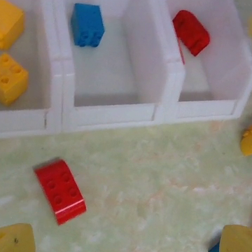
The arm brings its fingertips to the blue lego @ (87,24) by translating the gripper 5.0 cm left, 2.8 cm up and 28.1 cm forward.
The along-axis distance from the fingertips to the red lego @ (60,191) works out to 14.3 cm.
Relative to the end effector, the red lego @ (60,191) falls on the left.
